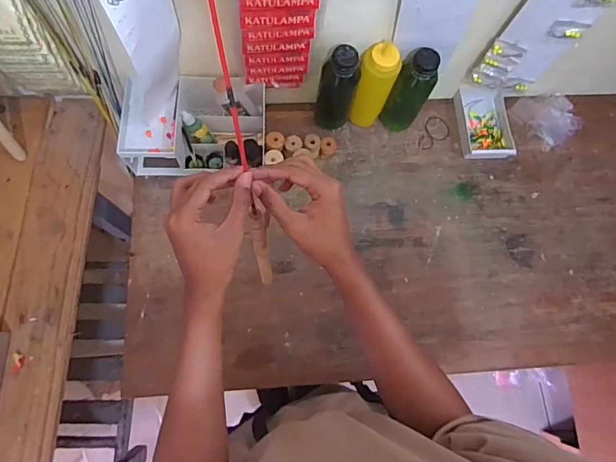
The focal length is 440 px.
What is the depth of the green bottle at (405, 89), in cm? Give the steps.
Opposite edges: (431, 48), (393, 131)
Physical size ~ 15.8 cm
Size in pixels = sqrt((431 - 393)**2 + (131 - 48)**2) = 91 px
Distance = focal length * physical size / size in pixels = 440 * 15.8 / 91 = 76.4 cm
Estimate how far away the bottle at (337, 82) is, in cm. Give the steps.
Opposite edges: (345, 44), (328, 130)
Physical size ~ 15.0 cm
Size in pixels = sqrt((345 - 328)**2 + (130 - 44)**2) = 88 px
Distance = focal length * physical size / size in pixels = 440 * 15.0 / 88 = 75.0 cm
